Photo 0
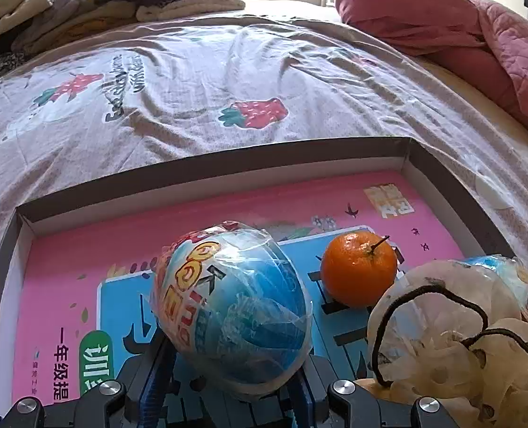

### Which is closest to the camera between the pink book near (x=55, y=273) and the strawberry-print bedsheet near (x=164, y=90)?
It's the pink book.

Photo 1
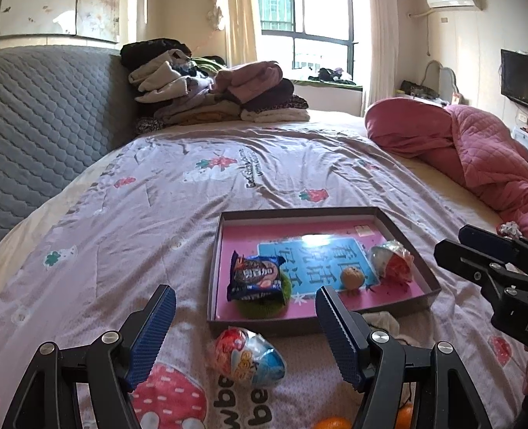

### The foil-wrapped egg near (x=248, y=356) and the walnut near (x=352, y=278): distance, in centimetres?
Just about 17.0 cm.

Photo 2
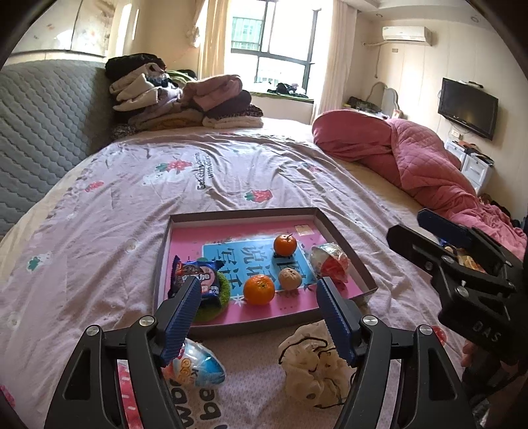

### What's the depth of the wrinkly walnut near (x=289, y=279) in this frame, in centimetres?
About 26.7 cm from the camera.

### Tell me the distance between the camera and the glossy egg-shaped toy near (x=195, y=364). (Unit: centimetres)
Its depth is about 14.5 cm.

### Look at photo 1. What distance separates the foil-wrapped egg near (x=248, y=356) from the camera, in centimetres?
I'd estimate 17.5 cm.

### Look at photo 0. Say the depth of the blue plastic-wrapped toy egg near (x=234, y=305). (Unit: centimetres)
Its depth is about 7.3 cm.

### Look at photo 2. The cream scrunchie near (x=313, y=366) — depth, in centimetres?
It's 16.6 cm away.

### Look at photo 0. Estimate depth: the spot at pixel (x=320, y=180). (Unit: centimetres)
Depth: 20.5 cm.

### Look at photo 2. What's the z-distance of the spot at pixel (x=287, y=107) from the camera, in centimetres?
259.4 cm from the camera.

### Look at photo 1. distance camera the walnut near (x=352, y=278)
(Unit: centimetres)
It's 28.4 cm away.

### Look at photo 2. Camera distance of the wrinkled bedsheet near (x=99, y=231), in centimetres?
Somewhere near 32.0 cm.

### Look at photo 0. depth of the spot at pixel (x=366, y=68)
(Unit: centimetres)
About 39.2 cm.

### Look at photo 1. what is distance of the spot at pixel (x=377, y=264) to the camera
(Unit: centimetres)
I'd estimate 30.1 cm.

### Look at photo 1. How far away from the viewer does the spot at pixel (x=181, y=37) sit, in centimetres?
I'd estimate 205.3 cm.

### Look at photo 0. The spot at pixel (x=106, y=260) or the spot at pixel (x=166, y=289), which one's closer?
The spot at pixel (x=166, y=289) is closer to the camera.

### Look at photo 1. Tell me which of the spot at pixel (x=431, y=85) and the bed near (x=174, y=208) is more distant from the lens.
It's the spot at pixel (x=431, y=85).

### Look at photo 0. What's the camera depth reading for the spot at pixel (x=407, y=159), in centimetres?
Somewhere near 21.7 cm.

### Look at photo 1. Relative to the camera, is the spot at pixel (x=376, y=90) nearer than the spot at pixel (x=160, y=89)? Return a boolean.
False

